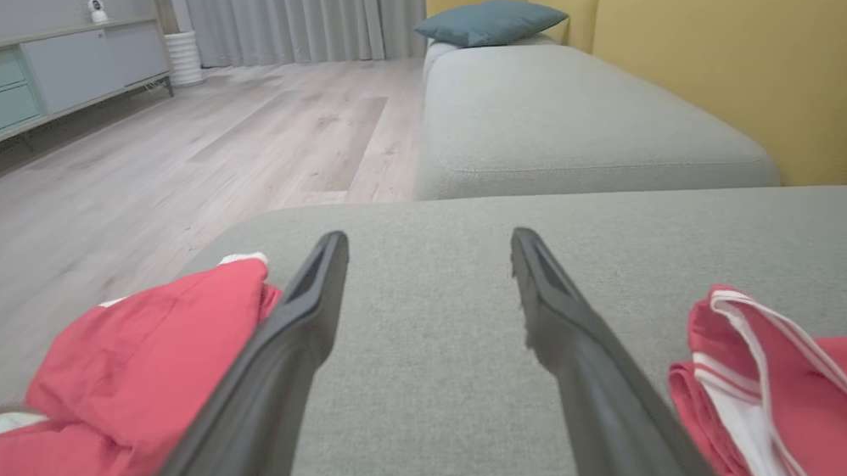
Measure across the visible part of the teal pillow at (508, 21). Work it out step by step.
Actual size ≈ 64.7 cm
Edge pixels: (415, 27), (566, 18)
Size in the image = √((566 − 415)² + (27 − 18)²) = 151 px
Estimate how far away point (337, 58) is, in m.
3.689
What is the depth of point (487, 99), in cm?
85.4
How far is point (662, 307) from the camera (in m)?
0.284
